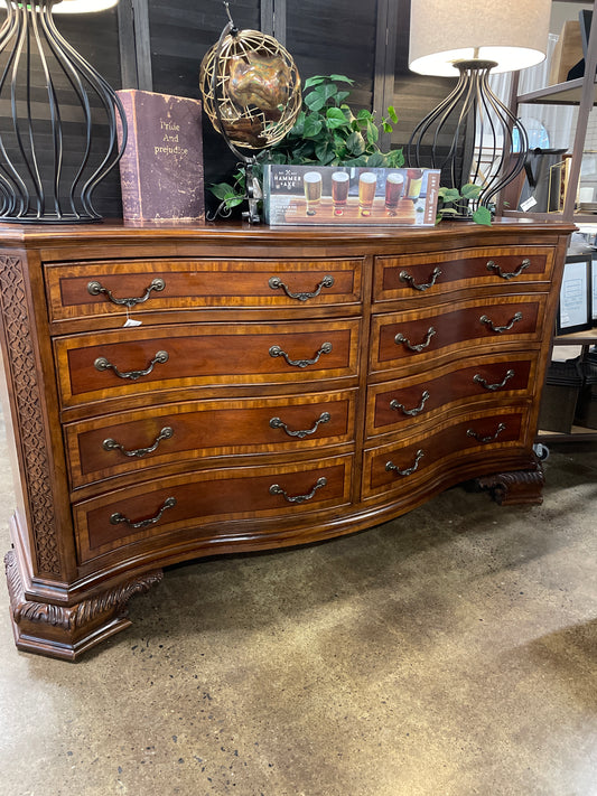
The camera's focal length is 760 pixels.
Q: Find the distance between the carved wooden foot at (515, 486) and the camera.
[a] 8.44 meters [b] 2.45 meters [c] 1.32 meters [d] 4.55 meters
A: [b]
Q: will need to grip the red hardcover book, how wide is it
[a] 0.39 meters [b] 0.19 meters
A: [b]
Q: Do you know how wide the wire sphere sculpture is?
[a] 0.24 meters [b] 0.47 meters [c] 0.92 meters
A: [a]
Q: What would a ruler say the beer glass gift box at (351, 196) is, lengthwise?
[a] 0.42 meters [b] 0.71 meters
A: [a]
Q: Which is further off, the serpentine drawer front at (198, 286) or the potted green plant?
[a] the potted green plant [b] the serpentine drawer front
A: [a]
